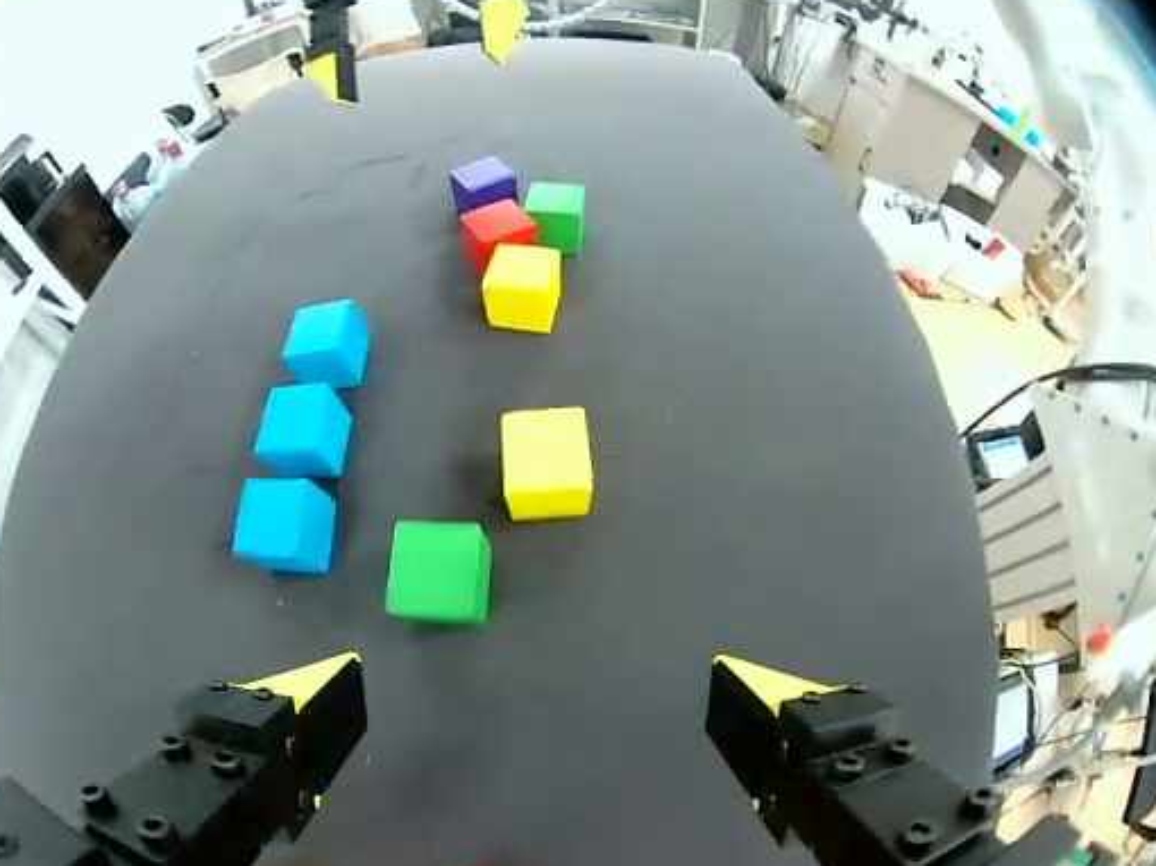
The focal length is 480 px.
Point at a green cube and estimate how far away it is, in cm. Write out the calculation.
Pixel: (438, 581)
Endpoints: (438, 522), (438, 622)
Apparent size = 622 - 522 = 100 px
Actual size ~ 3.3 cm
Distance = focal length * actual size / apparent size = 480 * 3.3 / 100 = 15.8 cm
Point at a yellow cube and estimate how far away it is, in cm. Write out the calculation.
Pixel: (545, 443)
Endpoints: (504, 467), (590, 460)
Apparent size = sqrt((590 - 504)**2 + (467 - 460)**2) = 86 px
Actual size ~ 3.0 cm
Distance = focal length * actual size / apparent size = 480 * 3.0 / 86 = 16.7 cm
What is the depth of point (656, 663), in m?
0.17
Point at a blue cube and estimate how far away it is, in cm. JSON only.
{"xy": [289, 513], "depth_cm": 16.2}
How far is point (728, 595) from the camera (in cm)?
17.3
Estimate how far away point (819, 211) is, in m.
0.26
